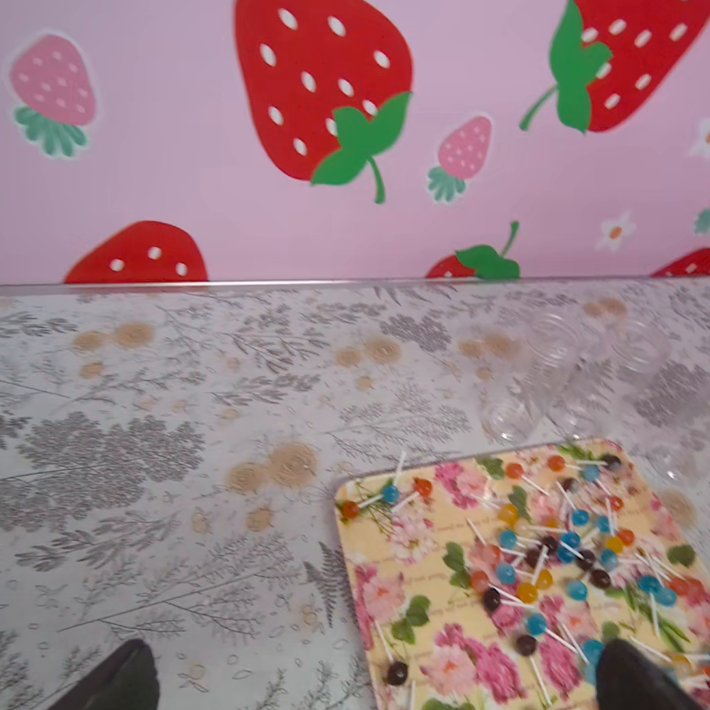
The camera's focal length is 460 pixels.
What's the straight-line gap from fingertip to the floral tray at (380, 610)? Give it in centimeters.
Approx. 25.6 centimeters
